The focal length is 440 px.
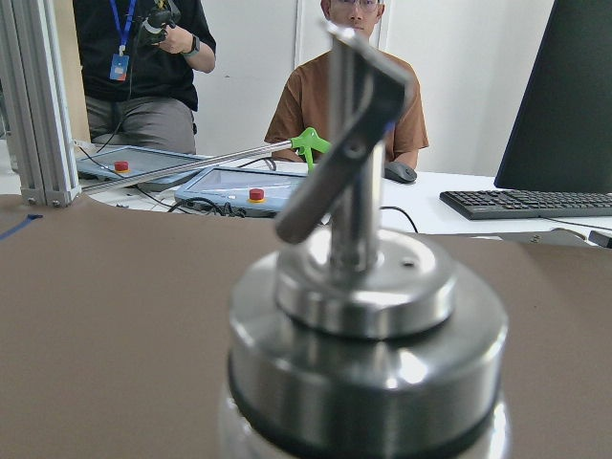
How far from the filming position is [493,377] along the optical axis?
0.129m

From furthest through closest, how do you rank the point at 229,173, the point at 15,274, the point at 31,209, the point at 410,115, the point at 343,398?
the point at 410,115
the point at 229,173
the point at 31,209
the point at 15,274
the point at 343,398

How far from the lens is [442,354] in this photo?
0.392 feet

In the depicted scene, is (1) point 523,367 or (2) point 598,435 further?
(1) point 523,367

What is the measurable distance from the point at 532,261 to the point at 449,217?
40.1cm

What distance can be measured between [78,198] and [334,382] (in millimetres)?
565

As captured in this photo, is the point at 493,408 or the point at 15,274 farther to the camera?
the point at 15,274

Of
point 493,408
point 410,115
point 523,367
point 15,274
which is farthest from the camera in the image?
point 410,115

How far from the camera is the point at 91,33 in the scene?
1.536 m

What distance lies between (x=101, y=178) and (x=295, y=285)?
3.161 ft

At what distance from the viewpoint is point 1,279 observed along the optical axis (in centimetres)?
41.3

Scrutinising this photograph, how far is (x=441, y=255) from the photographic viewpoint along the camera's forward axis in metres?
0.141

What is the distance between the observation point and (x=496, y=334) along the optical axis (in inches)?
5.21

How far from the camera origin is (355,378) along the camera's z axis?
11.2 cm

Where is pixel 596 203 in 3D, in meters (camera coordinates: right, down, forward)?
(0.651, -0.056, 0.994)

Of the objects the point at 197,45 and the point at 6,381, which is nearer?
the point at 6,381

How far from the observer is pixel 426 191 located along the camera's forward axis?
1.072 metres

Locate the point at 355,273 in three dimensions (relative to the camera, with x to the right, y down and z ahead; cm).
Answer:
(1.4, 1.3, 13.2)

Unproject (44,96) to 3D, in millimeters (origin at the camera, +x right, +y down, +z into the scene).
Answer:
(-308, -155, 517)

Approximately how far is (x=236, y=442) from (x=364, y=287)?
0.064 metres

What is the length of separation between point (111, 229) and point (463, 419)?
49.6 cm

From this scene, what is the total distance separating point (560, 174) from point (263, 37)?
194.1 centimetres

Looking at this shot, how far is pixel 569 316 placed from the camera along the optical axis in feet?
1.363
